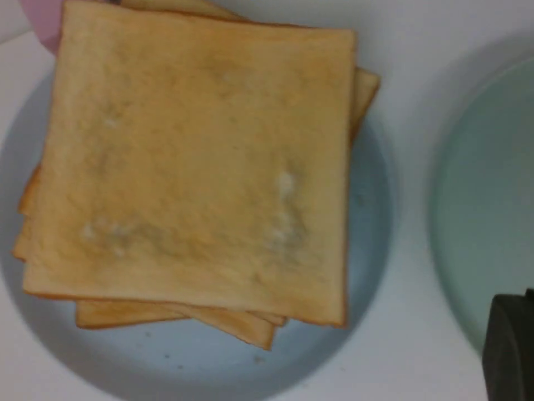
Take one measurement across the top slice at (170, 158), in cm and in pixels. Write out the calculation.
Physical span ≈ 12.7 cm
Edges: (44, 146), (346, 177)
Span in pixels = √((346 - 44)² + (177 - 146)²) = 304 px
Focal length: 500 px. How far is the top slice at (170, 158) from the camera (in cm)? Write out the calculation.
Distance from the camera = focal length × physical span / span in pixels = 500 × 12.7 / 304 = 20.9 cm
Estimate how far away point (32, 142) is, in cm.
25.0
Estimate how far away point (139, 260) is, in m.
0.205
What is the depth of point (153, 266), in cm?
20.5
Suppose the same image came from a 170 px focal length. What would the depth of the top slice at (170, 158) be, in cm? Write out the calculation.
Distance from the camera = focal length × physical span / span in pixels = 170 × 12.7 / 304 = 7.1 cm
